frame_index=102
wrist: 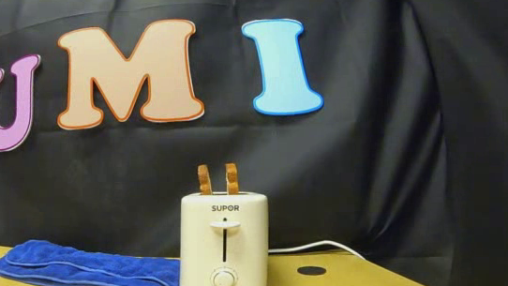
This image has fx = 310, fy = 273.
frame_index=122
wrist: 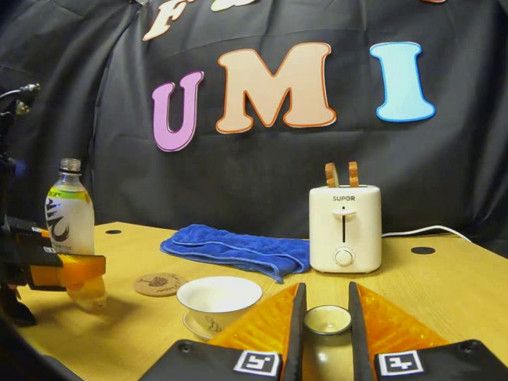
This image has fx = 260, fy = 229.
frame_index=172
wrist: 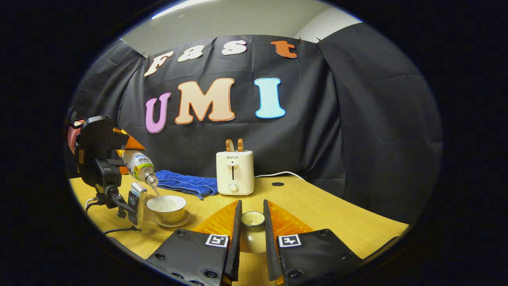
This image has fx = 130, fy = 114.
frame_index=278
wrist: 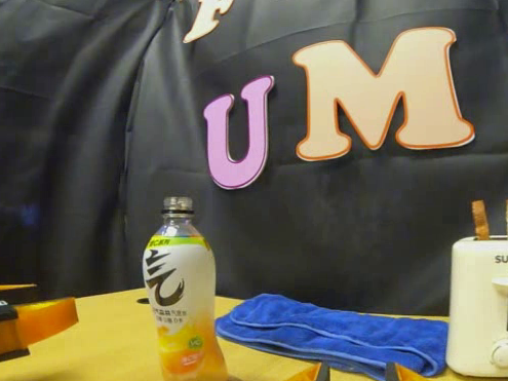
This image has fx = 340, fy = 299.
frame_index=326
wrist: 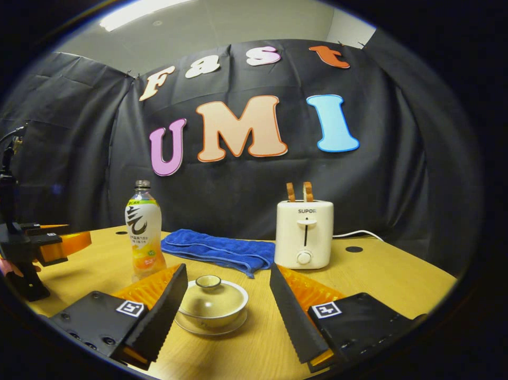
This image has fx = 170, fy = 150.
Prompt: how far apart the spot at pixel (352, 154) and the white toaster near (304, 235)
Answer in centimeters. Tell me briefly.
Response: It's about 44.0 cm.

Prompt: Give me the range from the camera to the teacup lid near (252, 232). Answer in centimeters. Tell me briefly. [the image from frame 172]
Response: About 9.5 cm from the camera.

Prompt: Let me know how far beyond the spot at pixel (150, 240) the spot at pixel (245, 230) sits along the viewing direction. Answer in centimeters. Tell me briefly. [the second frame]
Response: 11.8 cm.

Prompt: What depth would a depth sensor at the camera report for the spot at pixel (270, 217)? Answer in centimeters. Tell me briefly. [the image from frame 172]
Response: 10.2 cm from the camera.

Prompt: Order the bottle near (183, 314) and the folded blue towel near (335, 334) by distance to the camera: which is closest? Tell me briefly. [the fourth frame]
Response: Pretty sure it's the bottle.

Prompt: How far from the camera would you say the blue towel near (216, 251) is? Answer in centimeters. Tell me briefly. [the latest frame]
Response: It's about 40.7 cm away.

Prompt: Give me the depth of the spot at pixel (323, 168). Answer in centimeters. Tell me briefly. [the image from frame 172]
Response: Its depth is about 63.9 cm.

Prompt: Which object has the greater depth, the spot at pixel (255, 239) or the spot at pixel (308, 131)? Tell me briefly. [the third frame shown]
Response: Probably the spot at pixel (308, 131).

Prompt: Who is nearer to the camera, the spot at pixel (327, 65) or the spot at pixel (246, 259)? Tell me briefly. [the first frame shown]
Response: The spot at pixel (246, 259) sits closer.

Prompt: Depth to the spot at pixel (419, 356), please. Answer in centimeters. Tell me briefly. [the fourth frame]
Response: The depth is 29.5 cm.

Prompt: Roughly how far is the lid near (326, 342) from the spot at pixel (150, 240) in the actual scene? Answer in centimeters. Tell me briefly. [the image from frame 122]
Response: About 70.0 cm apart.

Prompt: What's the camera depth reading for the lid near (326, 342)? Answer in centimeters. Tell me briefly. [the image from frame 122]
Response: It's about 10.0 cm away.

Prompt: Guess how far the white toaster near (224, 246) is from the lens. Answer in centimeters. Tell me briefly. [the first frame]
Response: Close to 39.4 cm.

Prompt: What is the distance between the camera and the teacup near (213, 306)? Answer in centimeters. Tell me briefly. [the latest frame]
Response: 13.3 cm from the camera.

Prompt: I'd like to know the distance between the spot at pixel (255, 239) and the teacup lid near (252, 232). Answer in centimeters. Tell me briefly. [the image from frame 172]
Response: It comes to 1.0 cm.

